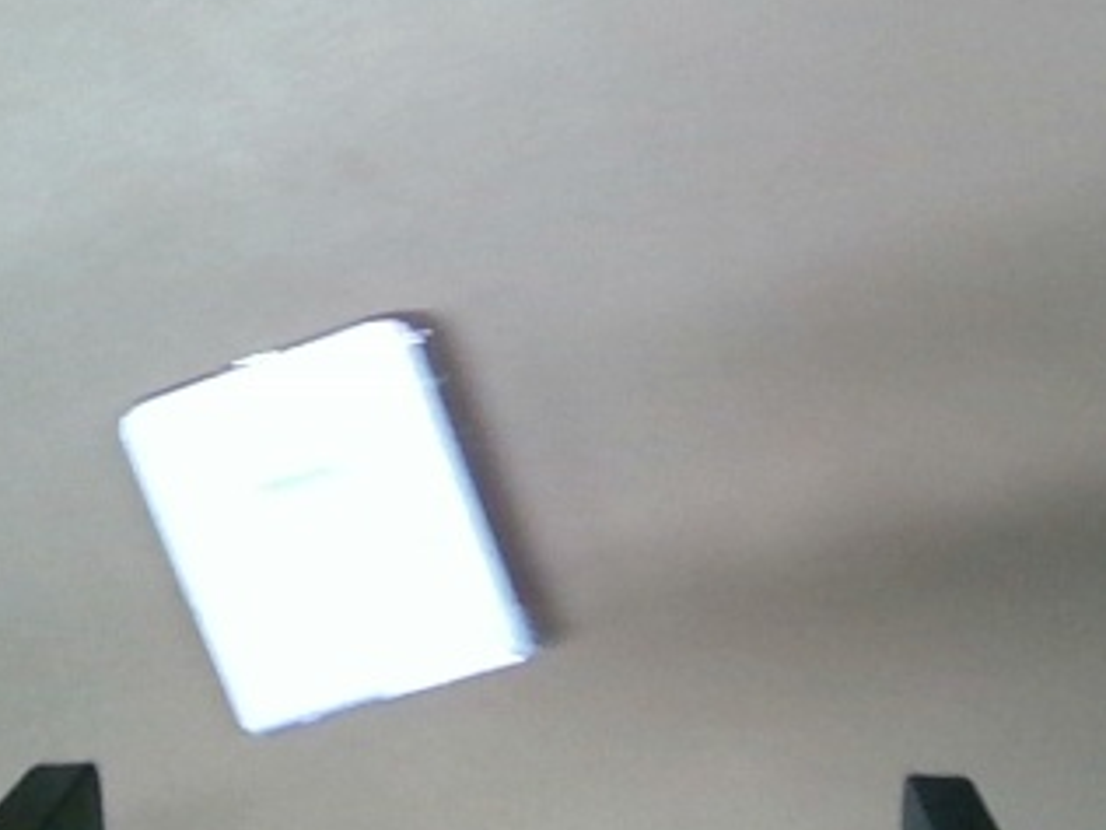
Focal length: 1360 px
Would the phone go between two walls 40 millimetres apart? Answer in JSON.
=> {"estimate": false}
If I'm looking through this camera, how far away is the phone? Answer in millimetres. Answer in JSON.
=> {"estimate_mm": 327}
